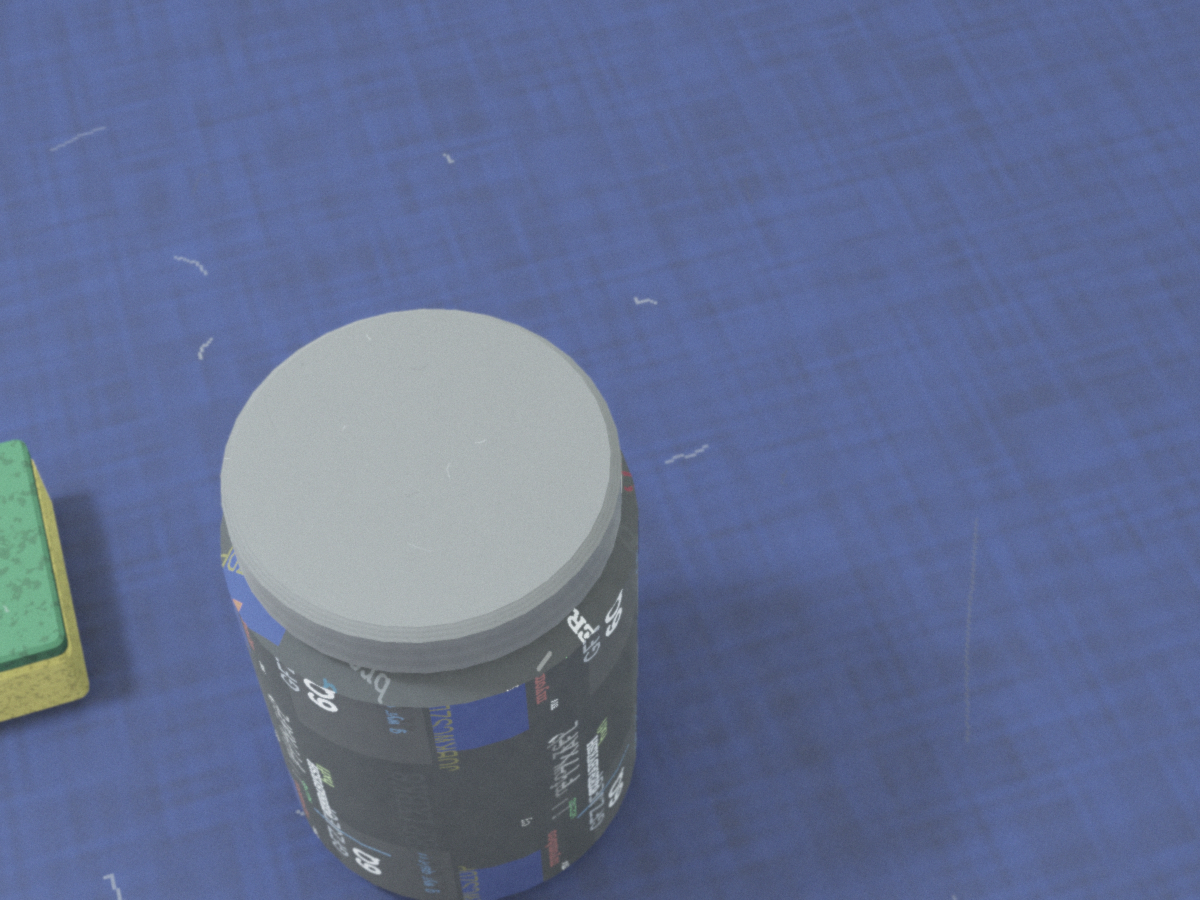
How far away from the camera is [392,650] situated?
33.9 cm

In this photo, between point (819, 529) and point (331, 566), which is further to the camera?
point (819, 529)

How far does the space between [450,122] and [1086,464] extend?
203mm

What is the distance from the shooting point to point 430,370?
14.42 inches

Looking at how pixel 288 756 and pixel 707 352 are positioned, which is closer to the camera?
pixel 288 756

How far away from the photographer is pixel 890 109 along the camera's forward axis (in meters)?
0.564

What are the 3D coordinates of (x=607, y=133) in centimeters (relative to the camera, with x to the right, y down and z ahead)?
(0.2, -9.0, 56.0)

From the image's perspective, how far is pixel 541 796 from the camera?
0.393m

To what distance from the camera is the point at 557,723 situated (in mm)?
373

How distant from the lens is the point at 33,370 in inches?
20.30

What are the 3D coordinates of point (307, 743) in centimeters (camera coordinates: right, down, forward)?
(-5.6, 5.7, 38.2)

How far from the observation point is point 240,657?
0.467 m

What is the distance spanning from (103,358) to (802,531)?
188mm

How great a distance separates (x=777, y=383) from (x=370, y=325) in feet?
0.539

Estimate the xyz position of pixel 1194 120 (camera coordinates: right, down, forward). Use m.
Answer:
(0.168, -0.093, 0.561)

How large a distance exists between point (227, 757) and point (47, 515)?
0.245 ft

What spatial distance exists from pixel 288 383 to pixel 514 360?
0.137 feet

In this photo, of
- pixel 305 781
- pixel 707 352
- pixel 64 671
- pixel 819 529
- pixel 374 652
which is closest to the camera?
pixel 374 652

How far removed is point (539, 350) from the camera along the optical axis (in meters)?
0.369

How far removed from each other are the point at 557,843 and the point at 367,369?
0.377 feet

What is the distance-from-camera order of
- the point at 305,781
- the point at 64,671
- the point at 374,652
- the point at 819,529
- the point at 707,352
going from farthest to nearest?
the point at 707,352
the point at 819,529
the point at 64,671
the point at 305,781
the point at 374,652

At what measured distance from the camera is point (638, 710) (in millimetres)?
458

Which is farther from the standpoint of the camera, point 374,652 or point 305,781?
point 305,781
